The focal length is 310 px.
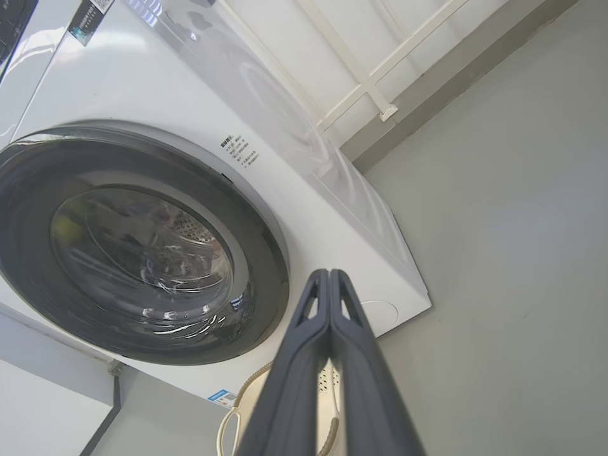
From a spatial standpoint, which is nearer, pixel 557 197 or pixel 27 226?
pixel 27 226

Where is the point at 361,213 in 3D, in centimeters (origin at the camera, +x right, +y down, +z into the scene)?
(10.1, -2.5, 54.2)

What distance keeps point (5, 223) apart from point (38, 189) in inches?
3.39

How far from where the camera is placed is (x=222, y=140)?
0.395m

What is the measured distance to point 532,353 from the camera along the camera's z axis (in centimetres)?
41.1

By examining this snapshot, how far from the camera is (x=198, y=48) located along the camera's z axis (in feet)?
1.332

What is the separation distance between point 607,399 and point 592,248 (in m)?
0.216

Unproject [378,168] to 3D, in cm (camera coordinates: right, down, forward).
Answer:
(26.5, -21.3, 109.1)

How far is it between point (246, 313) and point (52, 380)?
143.9 centimetres

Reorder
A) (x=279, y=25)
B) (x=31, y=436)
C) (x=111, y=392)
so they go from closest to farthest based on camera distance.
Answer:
1. (x=279, y=25)
2. (x=31, y=436)
3. (x=111, y=392)

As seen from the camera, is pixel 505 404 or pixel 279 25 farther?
pixel 279 25

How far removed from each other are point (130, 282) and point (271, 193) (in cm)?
35.6

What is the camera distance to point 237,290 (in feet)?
1.696

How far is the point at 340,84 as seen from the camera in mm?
1011

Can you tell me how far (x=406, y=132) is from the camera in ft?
3.335

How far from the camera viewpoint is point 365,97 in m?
1.035

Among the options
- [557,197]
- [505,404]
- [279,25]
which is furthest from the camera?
[279,25]

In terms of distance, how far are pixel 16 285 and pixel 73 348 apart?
1546 mm

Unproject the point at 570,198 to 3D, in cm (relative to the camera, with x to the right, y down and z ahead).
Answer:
(46.1, -5.1, 50.5)

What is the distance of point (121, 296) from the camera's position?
58.6cm

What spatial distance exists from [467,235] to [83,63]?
684mm

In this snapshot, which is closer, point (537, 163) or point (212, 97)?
point (212, 97)

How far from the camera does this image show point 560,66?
2.422 ft
